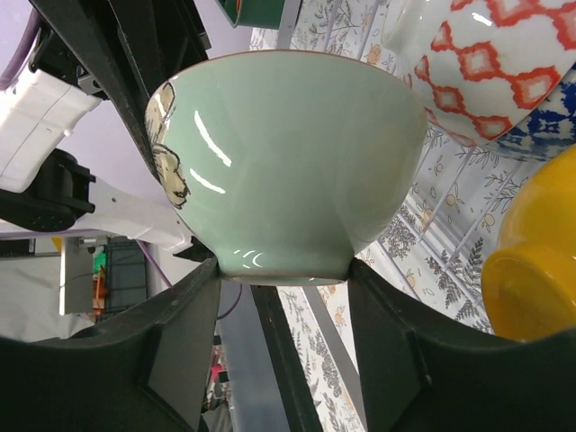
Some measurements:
Guess how far the point at (222,193) is from the lens.
around 5 inches
Report the depth value at the point at (322,121).
around 4 inches
Estimate the distance between the camera and the point at (115,91).
around 6 inches
Range to the point at (537,142)?
around 6 inches
Which is more close to camera, the point at (91,249) or the point at (101,301)?
the point at (91,249)
How far is the point at (64,120) from where the picture was taken?
around 13 inches
